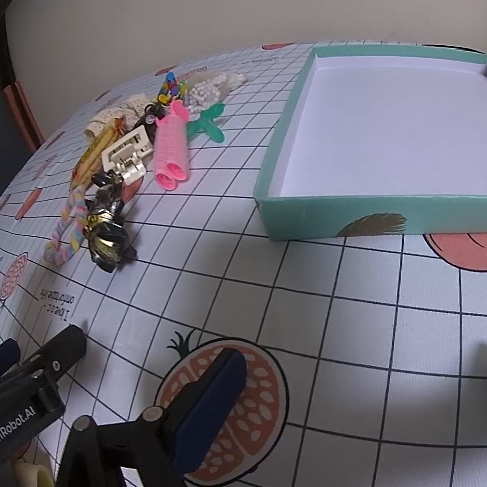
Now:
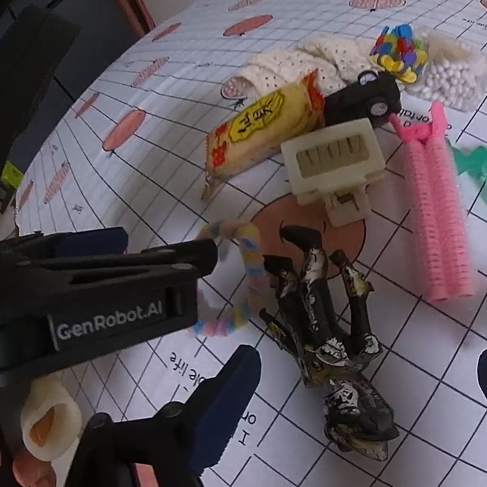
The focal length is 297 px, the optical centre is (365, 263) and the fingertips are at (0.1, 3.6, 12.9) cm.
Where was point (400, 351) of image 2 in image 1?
[149, 221]
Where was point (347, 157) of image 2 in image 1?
[131, 145]
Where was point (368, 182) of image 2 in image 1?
[142, 154]
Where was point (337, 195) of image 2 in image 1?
[124, 163]
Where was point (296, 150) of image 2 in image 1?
[108, 152]
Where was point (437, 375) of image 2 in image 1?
[168, 223]
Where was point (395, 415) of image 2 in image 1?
[139, 252]
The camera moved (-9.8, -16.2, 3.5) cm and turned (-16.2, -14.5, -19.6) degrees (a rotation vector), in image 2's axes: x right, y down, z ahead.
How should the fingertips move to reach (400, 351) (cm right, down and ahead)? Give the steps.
Match in image 1: (149, 221)
Lens distortion: too large to triangulate
Depth ≈ 13.9 cm
Right of the camera = (x − centre x) × depth ÷ focal length = (400 − 365) × 13.9 ÷ 297 = 1.6 cm
Down from the camera = (y − centre y) × depth ÷ focal length = (351 − 263) × 13.9 ÷ 297 = 4.1 cm
From the fingertips = (right, down, depth) − fingertips = (1.6, 4.1, 13.9) − (0.1, 3.6, 12.9) = (1.5, 0.5, 1.0) cm
Would closing now pinch that exact spot? maybe
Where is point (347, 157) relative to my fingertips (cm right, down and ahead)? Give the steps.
Match in image 1: (131, 145)
Lens distortion: too large to triangulate
Depth ≈ 15.1 cm
Right of the camera ≈ -1.0 cm
Down from the camera ≈ -5.7 cm
From the fingertips = (right, down, depth) − fingertips = (-1.0, -5.7, 15.1) − (0.1, 3.6, 12.9) = (-1.1, -9.3, 2.2) cm
Would closing now pinch that exact spot? no
